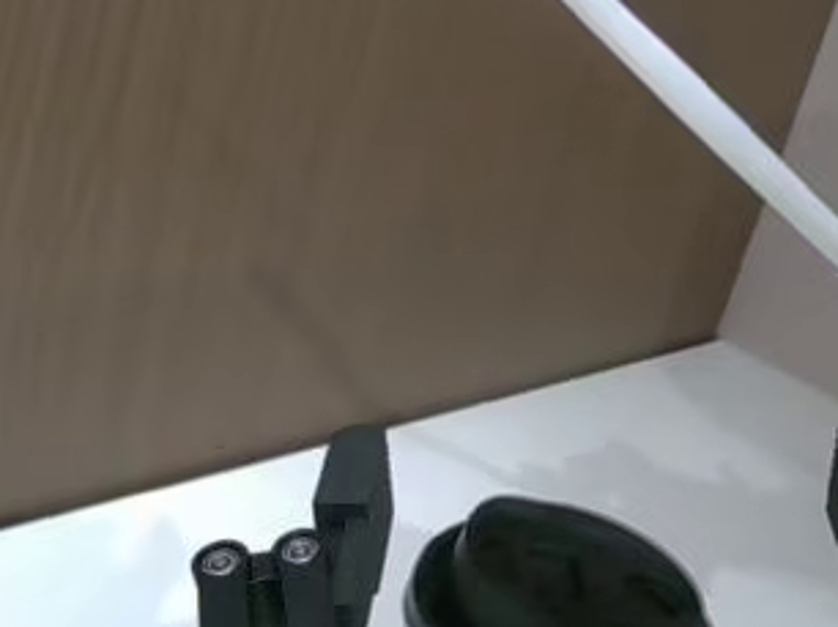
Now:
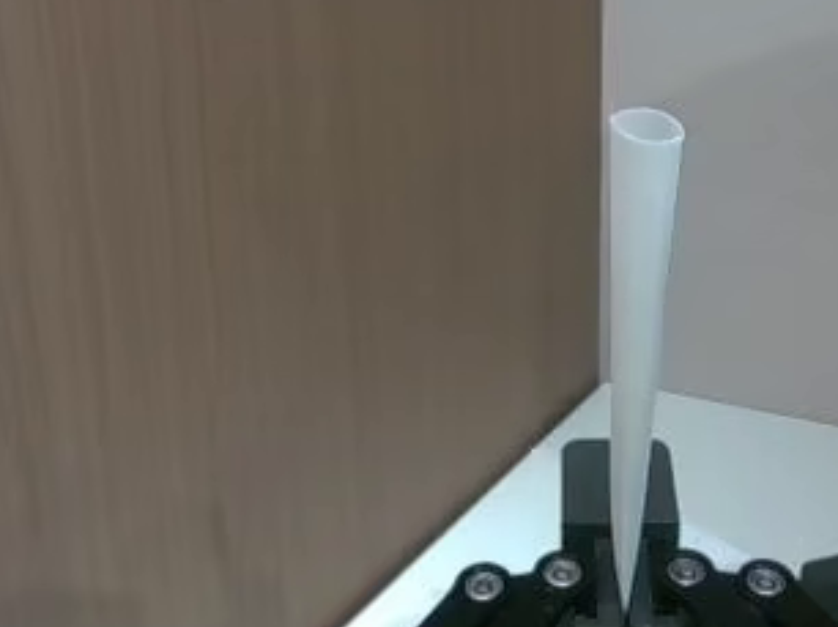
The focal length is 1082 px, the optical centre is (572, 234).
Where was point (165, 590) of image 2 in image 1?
[423, 259]
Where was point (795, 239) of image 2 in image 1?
out of view
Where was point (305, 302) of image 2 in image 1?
[588, 85]
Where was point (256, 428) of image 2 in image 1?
[522, 168]
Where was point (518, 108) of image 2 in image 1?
[797, 9]
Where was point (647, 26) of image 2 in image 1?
out of view
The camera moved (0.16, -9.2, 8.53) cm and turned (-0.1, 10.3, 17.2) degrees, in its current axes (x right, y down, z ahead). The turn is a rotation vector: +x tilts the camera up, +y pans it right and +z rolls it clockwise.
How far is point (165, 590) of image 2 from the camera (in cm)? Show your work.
Same point in image 1: (423, 259)
Lens distortion: small
Corrected for the turn = (423, 259) rotated by (0.1, -10.3, -17.2) degrees = (235, 333)
Disparity in y = 333 - 590 = -257 px
Pixels from centre = 333 - 234 = 99 px
Depth = (focal length · move down - pixels from centre · move ahead) / disparity = (1082 · (-9.2) - 99 · 8.53) / (-257) = (-9954.4 - 844.47) / (-257) = -10798.87 / (-257) = 42.0 cm
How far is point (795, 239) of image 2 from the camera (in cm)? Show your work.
Same point in image 1: out of view, so can't triangulate
Depth ≈ 70.5 cm
